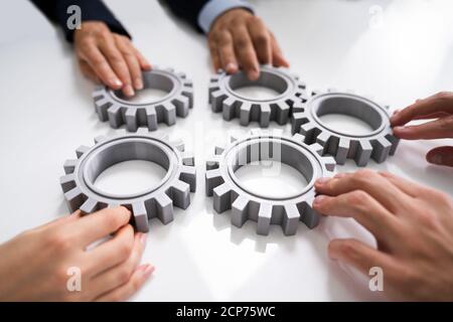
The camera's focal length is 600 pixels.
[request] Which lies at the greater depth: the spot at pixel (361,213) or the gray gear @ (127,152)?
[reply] gray gear @ (127,152)
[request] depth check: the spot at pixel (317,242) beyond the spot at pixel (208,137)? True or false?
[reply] false
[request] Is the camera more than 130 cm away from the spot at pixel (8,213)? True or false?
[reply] false
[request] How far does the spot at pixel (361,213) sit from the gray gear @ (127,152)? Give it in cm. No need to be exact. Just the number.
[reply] 27
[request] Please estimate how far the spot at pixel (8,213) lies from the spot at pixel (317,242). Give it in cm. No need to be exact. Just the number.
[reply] 32
